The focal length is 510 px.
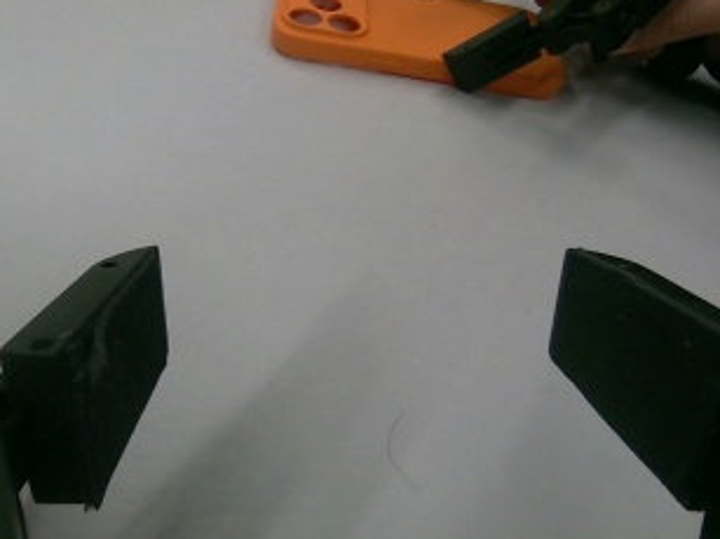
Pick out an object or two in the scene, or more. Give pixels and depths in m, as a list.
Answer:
- case (397, 36): 0.262 m

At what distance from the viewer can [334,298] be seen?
17.0 cm

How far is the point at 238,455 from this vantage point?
133 mm

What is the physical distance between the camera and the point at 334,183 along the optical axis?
203 mm

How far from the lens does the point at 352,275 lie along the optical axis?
0.178m

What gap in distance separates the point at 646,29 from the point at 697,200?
86mm

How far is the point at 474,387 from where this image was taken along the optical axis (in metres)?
0.163

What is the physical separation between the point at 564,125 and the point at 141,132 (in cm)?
20.1

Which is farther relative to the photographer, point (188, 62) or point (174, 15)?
point (174, 15)

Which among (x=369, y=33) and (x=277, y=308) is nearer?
(x=277, y=308)

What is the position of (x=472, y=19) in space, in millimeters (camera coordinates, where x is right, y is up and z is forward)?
(62, 139, 289)

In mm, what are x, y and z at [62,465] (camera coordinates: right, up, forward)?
(-41, -27, 65)

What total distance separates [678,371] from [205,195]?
0.154 meters

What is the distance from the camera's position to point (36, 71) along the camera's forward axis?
20.4cm

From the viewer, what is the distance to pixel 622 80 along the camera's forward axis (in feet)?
0.991

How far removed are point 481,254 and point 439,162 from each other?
0.165ft

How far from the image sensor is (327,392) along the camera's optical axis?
150 millimetres

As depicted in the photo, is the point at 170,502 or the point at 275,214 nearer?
the point at 170,502
